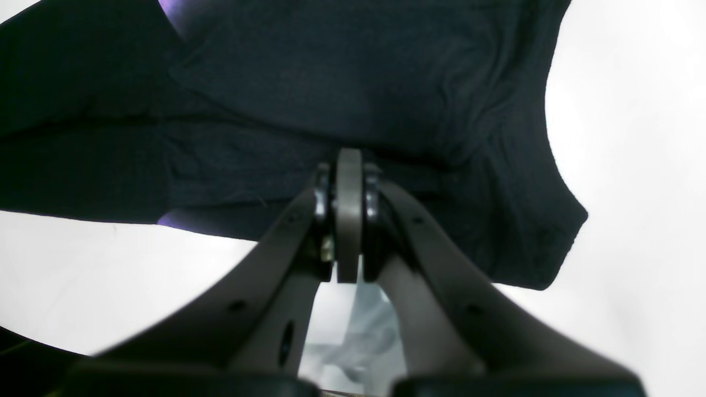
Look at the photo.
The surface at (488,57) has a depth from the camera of 17.3 centimetres.
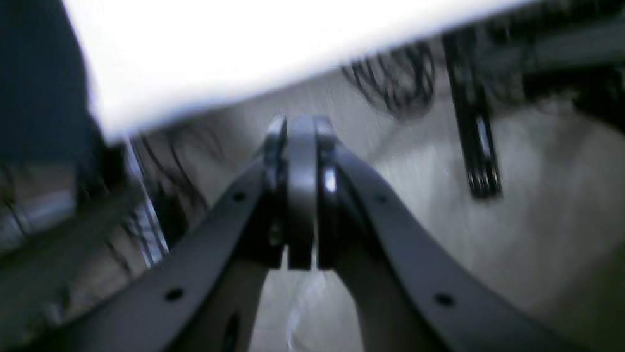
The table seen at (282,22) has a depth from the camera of 14.4 centimetres.
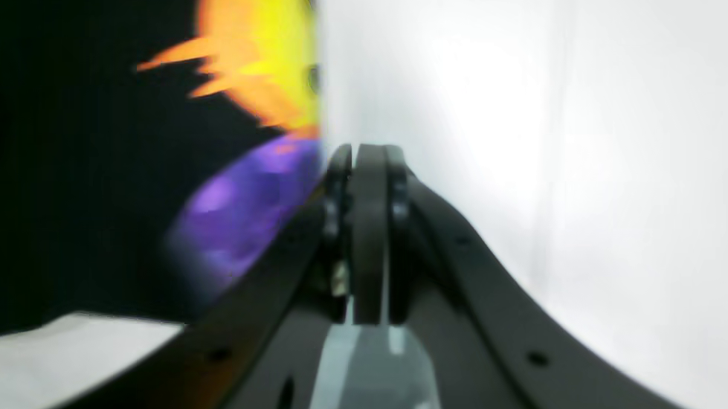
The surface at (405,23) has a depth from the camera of 18.8 centimetres.
